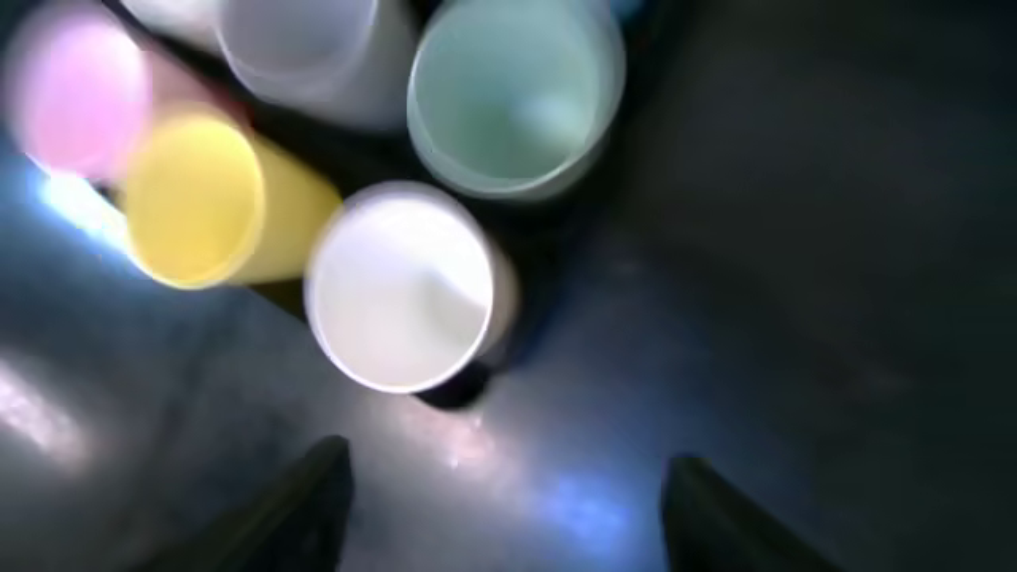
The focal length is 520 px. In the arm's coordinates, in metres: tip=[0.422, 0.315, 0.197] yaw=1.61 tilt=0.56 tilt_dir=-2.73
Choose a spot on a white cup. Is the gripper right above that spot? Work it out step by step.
White cup: pixel (399, 289)
Where the gripper would land: (584, 366)
Gap right in the image ≈ -0.075 m
Gap up in the image ≈ 0.037 m
Image right, in the arm's axes = (cos(yaw), sin(yaw)) = (cos(1.61), sin(1.61)) = (-0.039, 0.999)
Image up, in the arm's axes = (-sin(yaw), cos(yaw)) = (-0.999, -0.039)
Move = gap right · image right + gap up · image up = -0.075 · (-0.039, 0.999) + 0.037 · (-0.999, -0.039) = (-0.034, -0.076) m
Target = tip + move = (0.422, 0.315) + (-0.034, -0.076) = (0.388, 0.239) m
Distance to move = √((-0.034)² + (-0.076)²) = 0.083 m
Lined up (within 0.02 m)? 0.083 ≥ 0.02, so no
